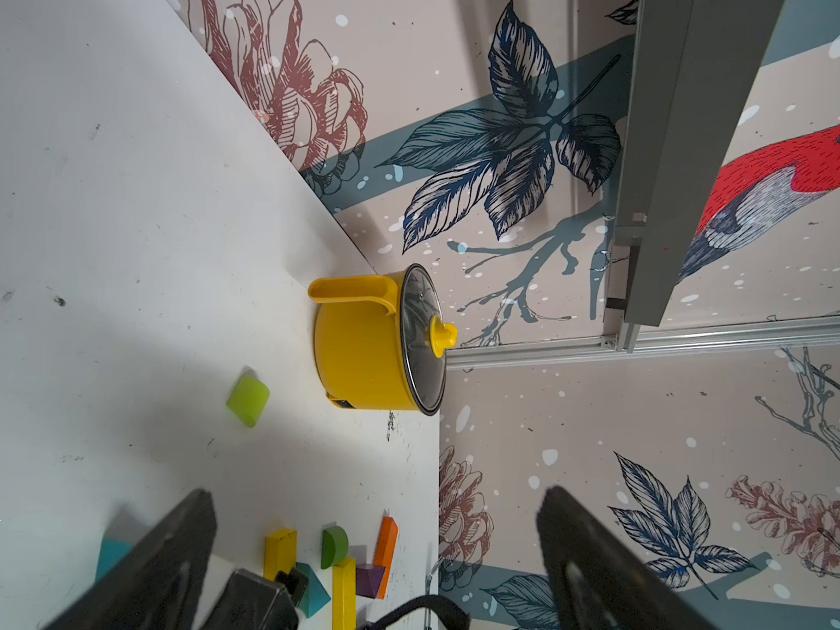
<question>After exchanging the two side halves of this picture, would the right half contain the yellow rectangular block located at (281, 544)?
[A] no
[B] yes</question>
<answer>[B]</answer>
<question>Measuring the gap starting at the gripper and ending at the yellow rectangular block located at (281, 544), which direction would the ruler point, from the camera's view, right or left?
[A] right
[B] left</question>
<answer>[B]</answer>
